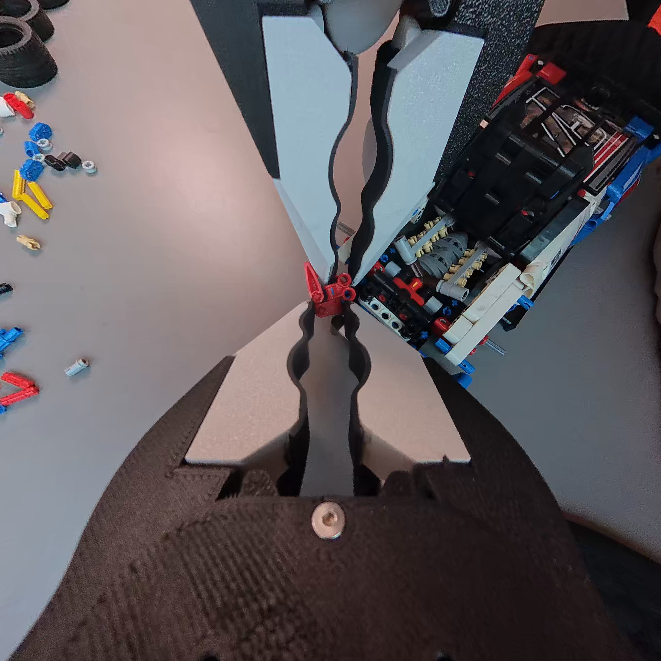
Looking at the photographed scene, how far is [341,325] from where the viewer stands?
16.7 cm

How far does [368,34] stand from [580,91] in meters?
0.206

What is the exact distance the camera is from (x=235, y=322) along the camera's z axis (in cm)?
17.4

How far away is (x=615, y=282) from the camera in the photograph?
21.1 cm

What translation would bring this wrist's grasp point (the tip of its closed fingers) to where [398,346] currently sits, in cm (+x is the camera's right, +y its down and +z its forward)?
(2.5, 2.0, -5.2)

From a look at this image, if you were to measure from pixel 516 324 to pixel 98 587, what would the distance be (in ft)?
0.686

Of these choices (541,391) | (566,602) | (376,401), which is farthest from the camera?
(541,391)

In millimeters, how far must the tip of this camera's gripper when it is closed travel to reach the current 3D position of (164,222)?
135

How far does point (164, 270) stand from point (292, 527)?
182 mm

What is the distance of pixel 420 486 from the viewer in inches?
2.45

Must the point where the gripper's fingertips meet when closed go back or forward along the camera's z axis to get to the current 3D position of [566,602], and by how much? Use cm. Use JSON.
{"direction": "back", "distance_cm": 10.9}

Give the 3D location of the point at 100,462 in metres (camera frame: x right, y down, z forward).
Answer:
(-0.119, 0.069, 0.144)

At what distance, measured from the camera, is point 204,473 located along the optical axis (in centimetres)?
6.1

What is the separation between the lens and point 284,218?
0.663 feet

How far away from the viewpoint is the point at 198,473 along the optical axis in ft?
0.200

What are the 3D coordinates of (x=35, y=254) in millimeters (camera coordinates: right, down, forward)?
(-187, -48, 175)

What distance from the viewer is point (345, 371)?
0.171 meters

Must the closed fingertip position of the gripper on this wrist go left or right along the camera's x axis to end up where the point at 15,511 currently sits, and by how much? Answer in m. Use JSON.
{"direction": "left", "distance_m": 0.152}

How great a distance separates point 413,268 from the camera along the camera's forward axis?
163 millimetres

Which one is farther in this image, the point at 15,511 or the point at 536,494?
the point at 15,511

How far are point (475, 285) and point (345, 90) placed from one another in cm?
12.7

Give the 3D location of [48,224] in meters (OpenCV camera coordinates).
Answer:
(-0.186, -0.070, 0.182)

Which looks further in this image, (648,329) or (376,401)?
(648,329)

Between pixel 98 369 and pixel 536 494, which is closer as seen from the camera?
pixel 536 494

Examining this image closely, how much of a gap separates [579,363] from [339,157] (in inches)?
9.15

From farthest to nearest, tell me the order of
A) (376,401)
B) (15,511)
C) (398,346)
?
(15,511) > (398,346) > (376,401)

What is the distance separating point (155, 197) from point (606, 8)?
1.855 feet
